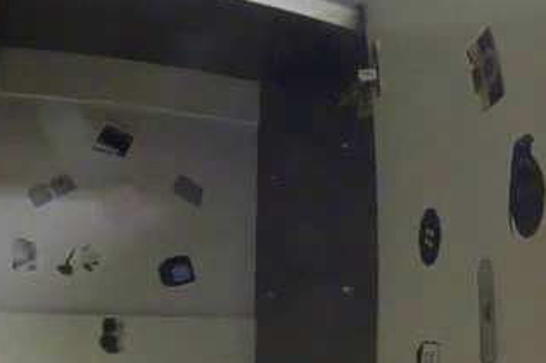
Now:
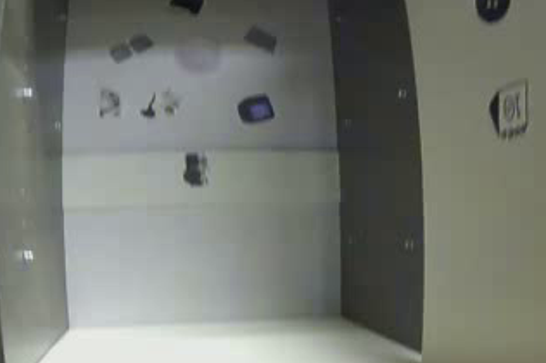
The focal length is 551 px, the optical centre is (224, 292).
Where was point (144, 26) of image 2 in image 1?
[67, 165]
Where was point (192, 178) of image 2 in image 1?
[108, 345]
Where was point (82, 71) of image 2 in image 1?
out of view
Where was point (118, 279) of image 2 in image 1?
out of view
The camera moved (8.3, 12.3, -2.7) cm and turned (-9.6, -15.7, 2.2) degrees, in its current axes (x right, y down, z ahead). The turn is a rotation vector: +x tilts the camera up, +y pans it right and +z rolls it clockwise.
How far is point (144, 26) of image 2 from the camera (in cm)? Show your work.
Match in image 1: (67, 165)
Lens distortion: too large to triangulate
Depth ≈ 65.6 cm
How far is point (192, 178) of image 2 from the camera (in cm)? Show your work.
Match in image 1: (108, 345)
Lens distortion: too large to triangulate
Depth ≈ 69.3 cm
